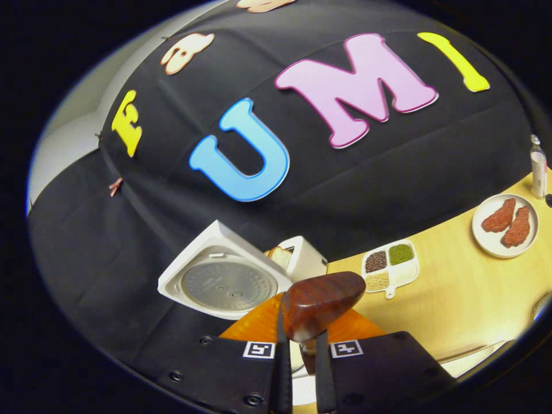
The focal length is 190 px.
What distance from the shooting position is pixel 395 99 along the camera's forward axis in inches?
12.30

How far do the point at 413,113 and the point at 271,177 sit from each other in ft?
1.51

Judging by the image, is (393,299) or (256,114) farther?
(256,114)

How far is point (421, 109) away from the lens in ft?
0.97

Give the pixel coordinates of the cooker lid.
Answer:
(227,284)

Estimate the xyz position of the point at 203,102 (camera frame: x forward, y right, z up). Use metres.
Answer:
(0.458, -0.241, 0.369)

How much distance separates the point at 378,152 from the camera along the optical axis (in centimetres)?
41.5

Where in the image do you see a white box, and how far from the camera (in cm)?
(302, 259), 48.4 cm

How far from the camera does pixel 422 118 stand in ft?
1.02

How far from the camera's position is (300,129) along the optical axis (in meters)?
0.45

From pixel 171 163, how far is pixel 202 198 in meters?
0.19

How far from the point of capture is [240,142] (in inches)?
20.02

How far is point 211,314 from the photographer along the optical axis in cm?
35.4

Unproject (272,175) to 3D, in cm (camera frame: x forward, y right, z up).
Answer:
(54.1, -1.1, 10.7)

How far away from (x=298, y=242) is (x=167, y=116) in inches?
26.11

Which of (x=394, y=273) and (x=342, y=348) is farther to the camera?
(x=394, y=273)

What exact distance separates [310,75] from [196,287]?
605 millimetres

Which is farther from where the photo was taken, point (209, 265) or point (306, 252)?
point (306, 252)

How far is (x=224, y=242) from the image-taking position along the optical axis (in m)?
0.26
